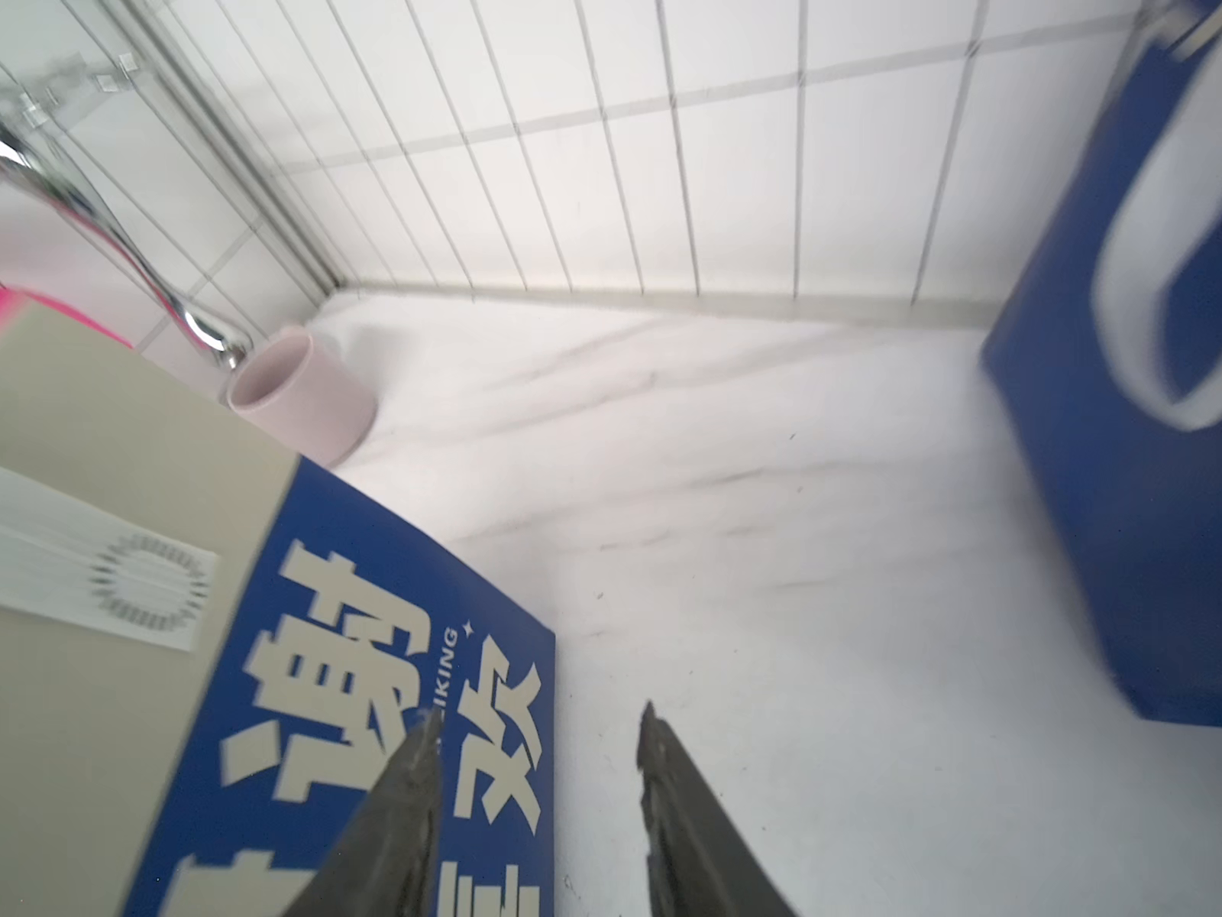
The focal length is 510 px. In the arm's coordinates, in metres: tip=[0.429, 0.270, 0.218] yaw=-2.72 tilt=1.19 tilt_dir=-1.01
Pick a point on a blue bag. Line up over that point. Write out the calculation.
Blue bag: pixel (1139, 341)
Going straight down, the gripper lands at: (683, 856)
Offset right in the image: about 0.190 m
Offset up in the image: about 0.119 m
Image right, in the arm's axes = (cos(yaw), sin(yaw)) = (cos(-2.72), sin(-2.72)) = (-0.912, -0.409)
Image up, in the arm's axes = (-sin(yaw), cos(yaw)) = (0.409, -0.912)
Move = offset right * image right + offset up * image up = 0.190 * (-0.912, -0.409) + 0.119 * (0.409, -0.912) = (-0.125, -0.186) m
Goal = tip + move = (0.429, 0.270) + (-0.125, -0.186) = (0.304, 0.084) m
Distance to move = sqrt((-0.125)^2 + (-0.186)^2) = 0.224 m
Lined up to begin with (within 0.02 m)? 0.224 >= 0.02, so no
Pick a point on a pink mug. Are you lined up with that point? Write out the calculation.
Pink mug: pixel (293, 390)
Going straight down, the gripper lands at: (683, 856)
Offset right in the image: about -0.251 m
Offset up in the image: about 0.290 m
Image right, in the arm's axes = (cos(yaw), sin(yaw)) = (cos(-2.72), sin(-2.72)) = (-0.912, -0.409)
Image up, in the arm's axes = (-sin(yaw), cos(yaw)) = (0.409, -0.912)
Move = offset right * image right + offset up * image up = -0.251 * (-0.912, -0.409) + 0.290 * (0.409, -0.912) = (0.348, -0.162) m
Goal = tip + move = (0.429, 0.270) + (0.348, -0.162) = (0.777, 0.108) m
Distance to move = sqrt(0.348^2 + (-0.162)^2) = 0.384 m
Lined up (within 0.02 m)? 0.384 >= 0.02, so no
